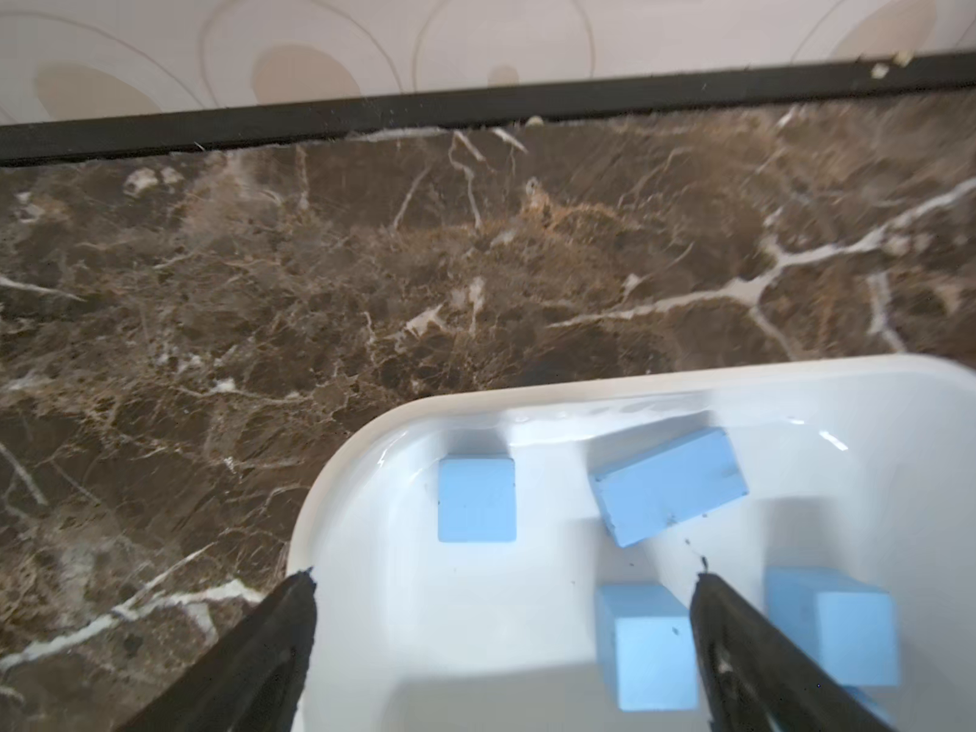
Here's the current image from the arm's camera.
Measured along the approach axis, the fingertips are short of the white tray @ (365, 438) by 4.2 centimetres.
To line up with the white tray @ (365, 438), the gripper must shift left.
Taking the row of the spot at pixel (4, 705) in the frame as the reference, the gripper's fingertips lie above it.
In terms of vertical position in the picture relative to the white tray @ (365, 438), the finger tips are further down.
